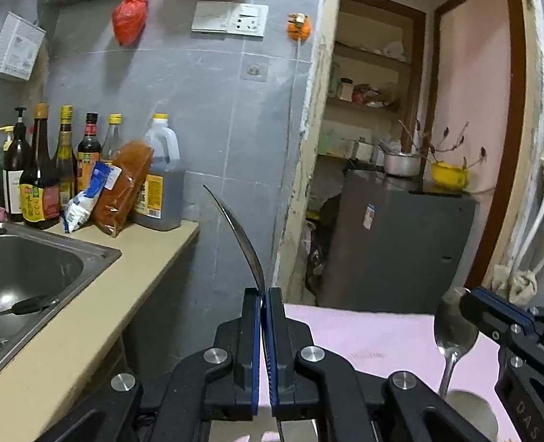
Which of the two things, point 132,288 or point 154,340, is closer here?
point 132,288

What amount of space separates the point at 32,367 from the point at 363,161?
1.931 metres

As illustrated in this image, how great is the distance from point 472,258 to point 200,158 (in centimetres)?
117.9

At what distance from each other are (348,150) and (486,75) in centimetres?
104.0

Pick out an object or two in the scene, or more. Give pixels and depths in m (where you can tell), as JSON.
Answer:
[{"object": "ladle", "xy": [30, 306], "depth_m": 0.295}, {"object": "steel spoon", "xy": [237, 232]}, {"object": "steel cup", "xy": [476, 408]}]

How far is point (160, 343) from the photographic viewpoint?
2.719 ft

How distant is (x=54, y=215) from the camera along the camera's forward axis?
1.724 ft

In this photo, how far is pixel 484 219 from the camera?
41.30 inches

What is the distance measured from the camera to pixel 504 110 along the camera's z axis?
92.2cm

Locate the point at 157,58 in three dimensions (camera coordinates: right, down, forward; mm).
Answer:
(-272, -393, 601)

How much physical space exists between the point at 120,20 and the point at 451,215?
4.358 ft

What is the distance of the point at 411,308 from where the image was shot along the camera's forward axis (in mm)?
1222

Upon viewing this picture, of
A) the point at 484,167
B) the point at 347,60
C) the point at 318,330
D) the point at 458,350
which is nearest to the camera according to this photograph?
the point at 458,350

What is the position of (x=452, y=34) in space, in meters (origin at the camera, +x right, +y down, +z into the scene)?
(1.101, -1.115, 1.285)

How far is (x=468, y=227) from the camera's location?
112.4cm

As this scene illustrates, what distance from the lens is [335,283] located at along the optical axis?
148.6cm

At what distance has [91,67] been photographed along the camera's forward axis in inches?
23.66

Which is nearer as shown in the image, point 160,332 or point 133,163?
point 133,163
